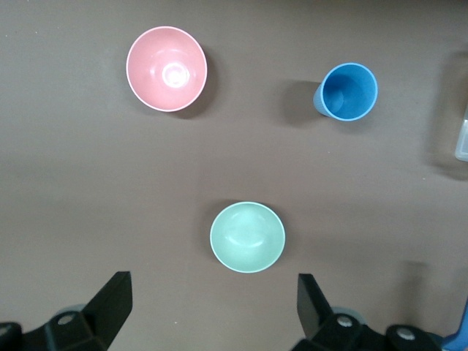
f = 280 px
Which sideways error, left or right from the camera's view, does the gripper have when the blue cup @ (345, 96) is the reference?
Left
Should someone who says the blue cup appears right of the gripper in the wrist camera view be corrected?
No
